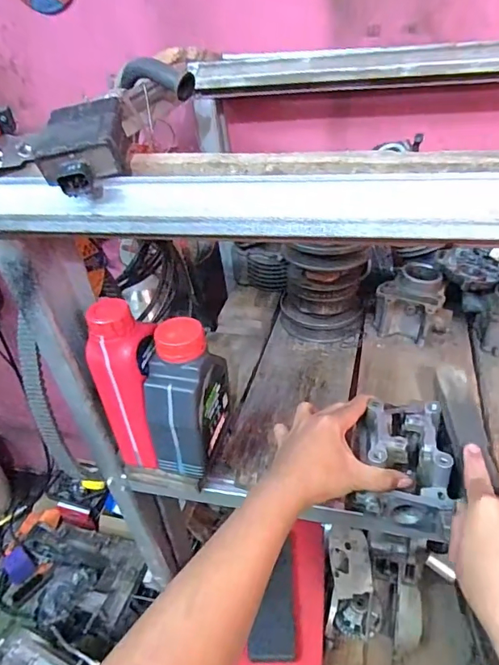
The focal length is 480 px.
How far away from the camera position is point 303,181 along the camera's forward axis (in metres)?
0.336

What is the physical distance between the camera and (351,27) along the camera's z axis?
2.550 ft

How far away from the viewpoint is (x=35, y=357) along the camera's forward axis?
523 mm

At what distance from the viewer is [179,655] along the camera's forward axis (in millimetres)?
335

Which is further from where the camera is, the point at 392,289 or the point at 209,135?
the point at 209,135

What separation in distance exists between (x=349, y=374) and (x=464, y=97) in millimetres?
529

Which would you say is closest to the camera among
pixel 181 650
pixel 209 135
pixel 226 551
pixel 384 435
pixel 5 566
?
pixel 181 650

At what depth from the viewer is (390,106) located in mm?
839

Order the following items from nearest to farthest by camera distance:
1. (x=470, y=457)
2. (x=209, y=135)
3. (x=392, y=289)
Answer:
1. (x=470, y=457)
2. (x=392, y=289)
3. (x=209, y=135)

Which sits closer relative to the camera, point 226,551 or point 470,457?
point 226,551

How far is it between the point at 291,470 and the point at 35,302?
11.62 inches

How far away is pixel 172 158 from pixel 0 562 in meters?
1.722

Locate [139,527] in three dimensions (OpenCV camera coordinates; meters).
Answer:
(-0.159, 0.282, 0.693)

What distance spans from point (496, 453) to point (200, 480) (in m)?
0.369

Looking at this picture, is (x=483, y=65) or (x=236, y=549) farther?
(x=483, y=65)

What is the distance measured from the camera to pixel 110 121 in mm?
350

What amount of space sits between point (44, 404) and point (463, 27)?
2.765 ft

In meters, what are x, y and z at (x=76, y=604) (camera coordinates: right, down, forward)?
(-0.480, 0.757, 1.335)

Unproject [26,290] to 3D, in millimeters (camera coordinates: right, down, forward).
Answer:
(-210, -39, 456)

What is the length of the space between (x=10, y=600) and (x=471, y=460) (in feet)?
5.444

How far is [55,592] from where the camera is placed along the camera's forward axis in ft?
4.713

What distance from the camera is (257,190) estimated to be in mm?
342

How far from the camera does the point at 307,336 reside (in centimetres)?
80.2
